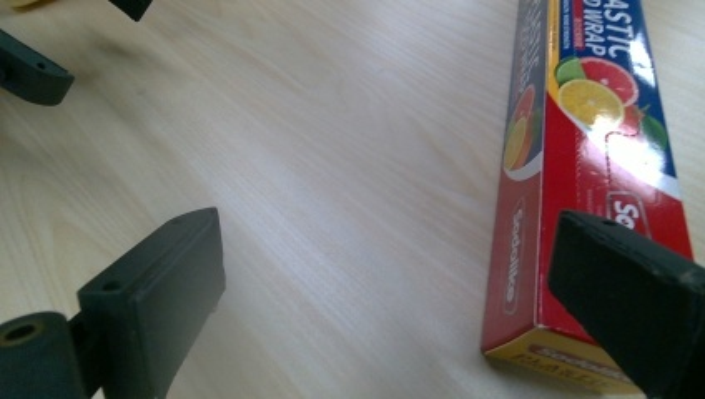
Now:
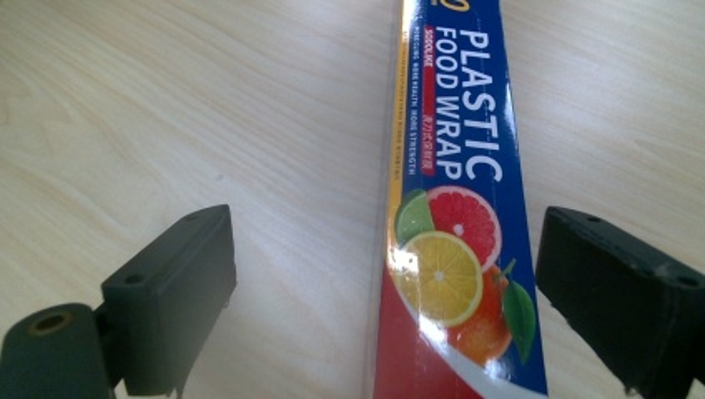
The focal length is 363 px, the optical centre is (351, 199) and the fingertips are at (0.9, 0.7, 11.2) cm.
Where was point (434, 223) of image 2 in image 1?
[585, 75]
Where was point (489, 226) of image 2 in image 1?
[628, 84]
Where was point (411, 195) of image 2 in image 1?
[566, 59]
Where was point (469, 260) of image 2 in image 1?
[613, 98]
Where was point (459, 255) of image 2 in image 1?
[606, 94]
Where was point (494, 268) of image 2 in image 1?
[633, 106]
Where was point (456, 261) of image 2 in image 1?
[603, 97]
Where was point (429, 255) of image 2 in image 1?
[583, 91]
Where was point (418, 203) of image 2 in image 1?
[572, 64]
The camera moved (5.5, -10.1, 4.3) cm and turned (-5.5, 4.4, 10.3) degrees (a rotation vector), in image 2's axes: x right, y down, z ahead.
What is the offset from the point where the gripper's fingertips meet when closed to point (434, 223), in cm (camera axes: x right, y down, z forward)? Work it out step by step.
In image 1: (585, 75)
Lens distortion: small
With the camera's turn undone = (585, 75) rotated by (5.5, -4.4, -10.3) degrees = (528, 3)
Parallax in y = 3 - 223 = -220 px
Pixels from centre = 3 - 199 = -196 px
Depth = (focal length * move down - pixels from centre * move ahead) / parallax = (363 * (-10.1) - (-196) * 4.3) / (-220) = (-3666.3 - (-842.8)) / (-220) = -2823.5 / (-220) = 12.8 cm
Right of the camera = (x - centre x) * depth / focal length = (434 - 351) * 12.8 / 363 = 2.9 cm
Down from the camera = (y - centre y) * depth / focal length = (223 - 199) * 12.8 / 363 = 0.8 cm
From the fingertips = (right, down, depth) - fingertips = (2.9, 0.8, 12.8) - (0.9, 0.7, 11.2) = (2.0, 0.1, 1.6) cm
Would closing now pinch that exact spot? no
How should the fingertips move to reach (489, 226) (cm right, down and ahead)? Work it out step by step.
In image 1: (628, 84)
Lens distortion: small
With the camera's turn undone = (628, 84) rotated by (5.5, -4.4, -10.3) degrees = (569, 6)
Parallax in y = 6 - 226 = -220 px
Pixels from centre = 6 - 199 = -193 px
Depth = (focal length * move down - pixels from centre * move ahead) / parallax = (363 * (-10.1) - (-193) * 4.3) / (-220) = (-3666.3 - (-829.9)) / (-220) = -2836.4 / (-220) = 12.9 cm
Right of the camera = (x - centre x) * depth / focal length = (489 - 351) * 12.9 / 363 = 4.9 cm
Down from the camera = (y - centre y) * depth / focal length = (226 - 199) * 12.9 / 363 = 1.0 cm
From the fingertips = (right, down, depth) - fingertips = (4.9, 1.0, 12.9) - (0.9, 0.7, 11.2) = (4.0, 0.3, 1.7) cm
Would closing now pinch that exact spot? maybe
